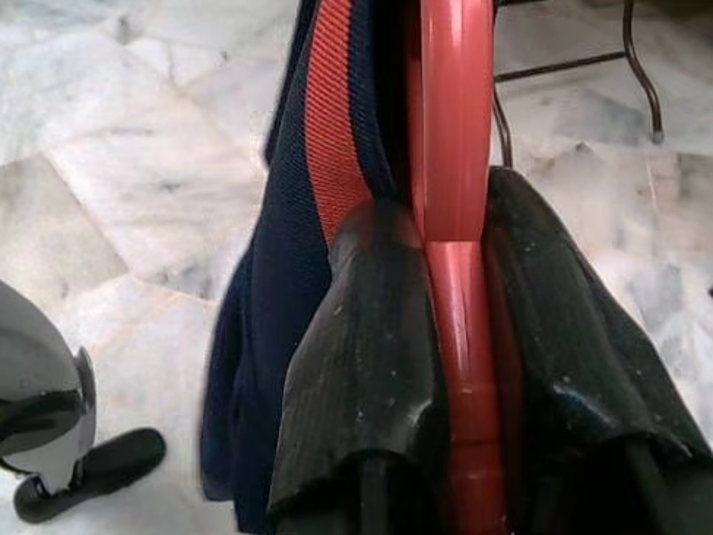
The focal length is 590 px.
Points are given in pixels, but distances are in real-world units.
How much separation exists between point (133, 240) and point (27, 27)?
63.9cm

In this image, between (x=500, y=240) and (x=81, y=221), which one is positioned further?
(x=81, y=221)

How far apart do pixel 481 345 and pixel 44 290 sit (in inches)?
40.88

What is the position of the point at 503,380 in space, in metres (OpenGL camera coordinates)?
(0.017, -0.013, -0.066)

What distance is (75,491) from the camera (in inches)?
30.44

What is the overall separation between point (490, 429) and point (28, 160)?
1.235 meters

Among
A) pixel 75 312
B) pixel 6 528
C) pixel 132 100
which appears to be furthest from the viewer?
pixel 132 100

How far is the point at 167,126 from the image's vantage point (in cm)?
121.0

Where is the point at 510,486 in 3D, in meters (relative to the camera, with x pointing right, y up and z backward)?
(0.017, -0.025, -0.065)

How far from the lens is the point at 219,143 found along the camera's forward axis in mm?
1200

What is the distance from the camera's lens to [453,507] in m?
0.067

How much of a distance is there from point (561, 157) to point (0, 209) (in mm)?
1112

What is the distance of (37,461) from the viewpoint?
0.591 m

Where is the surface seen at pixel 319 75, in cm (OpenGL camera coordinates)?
(-0.6, 3.0, -9.2)

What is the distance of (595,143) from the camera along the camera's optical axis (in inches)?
52.67

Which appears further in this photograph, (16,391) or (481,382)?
(16,391)

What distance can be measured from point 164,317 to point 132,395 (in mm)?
136

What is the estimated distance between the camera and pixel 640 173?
51.33 inches

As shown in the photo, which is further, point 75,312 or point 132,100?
point 132,100

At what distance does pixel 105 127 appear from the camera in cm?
118.6

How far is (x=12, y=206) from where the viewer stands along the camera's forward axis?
41.48 inches

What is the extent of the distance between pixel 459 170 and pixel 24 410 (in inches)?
20.24

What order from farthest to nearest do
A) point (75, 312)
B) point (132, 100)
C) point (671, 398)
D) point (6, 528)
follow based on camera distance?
point (132, 100), point (75, 312), point (6, 528), point (671, 398)
